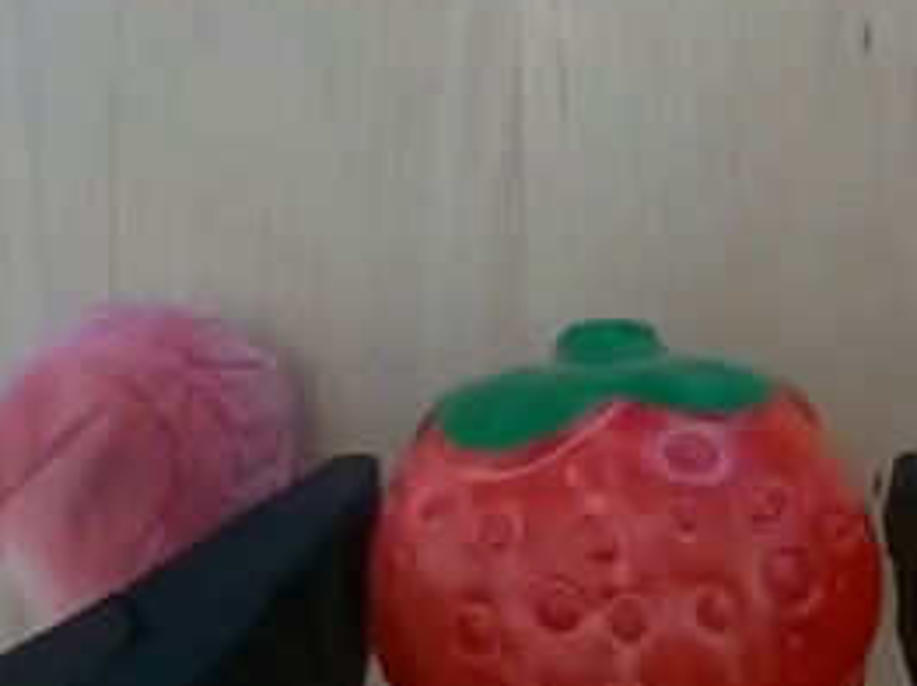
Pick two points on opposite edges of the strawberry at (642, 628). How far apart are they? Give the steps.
Physical size ≈ 4.0 cm
Edges: (372, 628), (873, 628)
Size in pixels = 873 − 372 = 501 px
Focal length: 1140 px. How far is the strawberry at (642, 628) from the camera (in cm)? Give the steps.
Depth = focal length × physical size / size in pixels = 1140 × 4.0 / 501 = 9.1 cm
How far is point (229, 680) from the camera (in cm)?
6.8
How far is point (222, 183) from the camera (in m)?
0.132
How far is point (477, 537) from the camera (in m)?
0.089
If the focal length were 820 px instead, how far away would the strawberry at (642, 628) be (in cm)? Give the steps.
Depth = focal length × physical size / size in pixels = 820 × 4.0 / 501 = 6.5 cm
